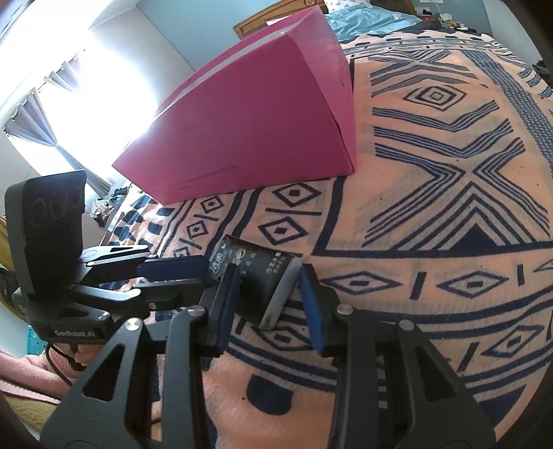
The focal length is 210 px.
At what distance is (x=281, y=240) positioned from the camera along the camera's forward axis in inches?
5.83

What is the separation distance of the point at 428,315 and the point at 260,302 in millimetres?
91

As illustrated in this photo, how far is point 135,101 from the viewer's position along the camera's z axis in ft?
6.079

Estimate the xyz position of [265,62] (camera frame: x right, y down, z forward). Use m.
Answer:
(-0.001, -0.078, 0.087)

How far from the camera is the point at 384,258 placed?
0.336ft

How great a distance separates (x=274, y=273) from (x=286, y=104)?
0.095 meters

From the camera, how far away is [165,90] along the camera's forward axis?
6.751 ft

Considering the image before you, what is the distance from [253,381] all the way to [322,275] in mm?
78

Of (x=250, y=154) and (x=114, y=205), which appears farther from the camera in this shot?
(x=114, y=205)

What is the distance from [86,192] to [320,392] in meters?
2.586

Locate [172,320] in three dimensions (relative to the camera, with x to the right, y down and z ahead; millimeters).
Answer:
(-36, 40, 68)

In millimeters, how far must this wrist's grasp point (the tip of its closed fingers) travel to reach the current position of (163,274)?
84

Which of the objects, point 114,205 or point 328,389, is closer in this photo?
point 328,389

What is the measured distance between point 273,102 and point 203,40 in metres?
2.778

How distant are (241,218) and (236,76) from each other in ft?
0.382

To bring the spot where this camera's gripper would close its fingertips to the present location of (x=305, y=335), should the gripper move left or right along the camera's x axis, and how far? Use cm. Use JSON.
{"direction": "right", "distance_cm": 2.0}

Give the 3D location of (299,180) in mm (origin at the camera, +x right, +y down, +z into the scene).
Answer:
(25, -29, 167)

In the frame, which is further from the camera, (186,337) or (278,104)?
(278,104)

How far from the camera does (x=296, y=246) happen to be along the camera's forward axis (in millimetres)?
139

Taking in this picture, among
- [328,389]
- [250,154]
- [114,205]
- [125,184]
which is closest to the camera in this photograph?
[328,389]

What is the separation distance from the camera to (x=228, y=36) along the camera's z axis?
5.614ft

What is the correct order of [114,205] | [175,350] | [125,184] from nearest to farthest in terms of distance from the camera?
1. [175,350]
2. [114,205]
3. [125,184]

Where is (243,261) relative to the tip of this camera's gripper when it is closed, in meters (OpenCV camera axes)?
(-0.016, -0.009, 0.001)

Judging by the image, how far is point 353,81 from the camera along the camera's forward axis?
20.9cm

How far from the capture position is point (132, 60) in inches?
63.73

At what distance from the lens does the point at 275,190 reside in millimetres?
176

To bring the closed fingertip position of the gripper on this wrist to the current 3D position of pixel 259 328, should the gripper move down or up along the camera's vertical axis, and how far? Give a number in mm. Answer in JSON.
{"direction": "down", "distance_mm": 33}
